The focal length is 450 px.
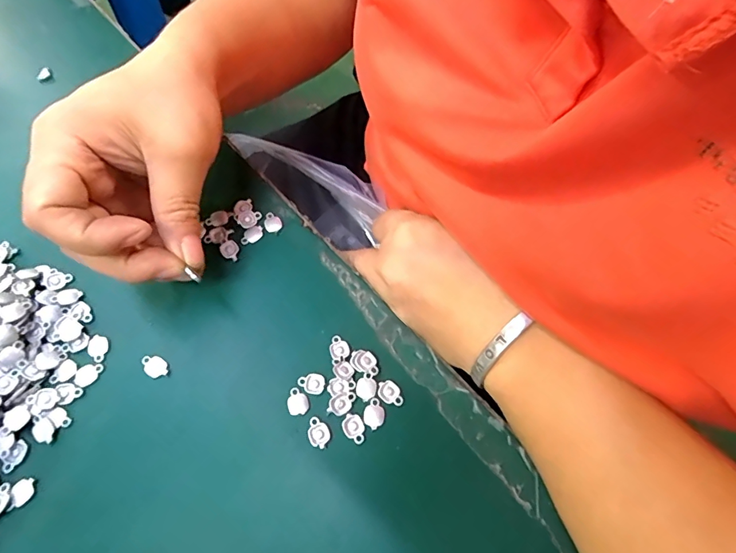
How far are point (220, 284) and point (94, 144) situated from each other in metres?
0.089

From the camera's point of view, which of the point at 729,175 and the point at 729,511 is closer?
the point at 729,175

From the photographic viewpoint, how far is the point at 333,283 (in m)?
0.245

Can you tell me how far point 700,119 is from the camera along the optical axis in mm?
121

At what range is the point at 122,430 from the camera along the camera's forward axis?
0.211m

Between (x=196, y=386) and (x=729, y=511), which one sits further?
(x=196, y=386)

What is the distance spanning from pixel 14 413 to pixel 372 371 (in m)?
0.169

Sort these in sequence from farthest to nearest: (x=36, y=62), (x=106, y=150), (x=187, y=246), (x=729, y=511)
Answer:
(x=36, y=62), (x=187, y=246), (x=106, y=150), (x=729, y=511)

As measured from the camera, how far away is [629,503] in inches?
6.26

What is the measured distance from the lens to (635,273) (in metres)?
0.142

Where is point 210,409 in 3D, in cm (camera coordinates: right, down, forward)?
(-7.6, 6.4, 21.5)

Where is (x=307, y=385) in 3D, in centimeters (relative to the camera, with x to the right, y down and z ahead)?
(-3.0, 5.4, 22.0)

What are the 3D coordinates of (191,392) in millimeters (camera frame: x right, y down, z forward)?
(-87, 57, 218)

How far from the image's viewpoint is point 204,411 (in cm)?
21.5

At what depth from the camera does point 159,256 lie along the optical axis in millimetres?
203

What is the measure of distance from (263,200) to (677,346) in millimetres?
214

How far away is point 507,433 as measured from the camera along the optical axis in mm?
215

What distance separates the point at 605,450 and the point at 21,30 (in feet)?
1.493

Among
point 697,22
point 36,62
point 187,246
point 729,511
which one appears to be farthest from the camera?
point 36,62

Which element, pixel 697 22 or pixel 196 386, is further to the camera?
pixel 196 386

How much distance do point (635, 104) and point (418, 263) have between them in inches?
4.31

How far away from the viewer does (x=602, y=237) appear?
151mm

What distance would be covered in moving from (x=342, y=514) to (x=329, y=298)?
0.341 feet
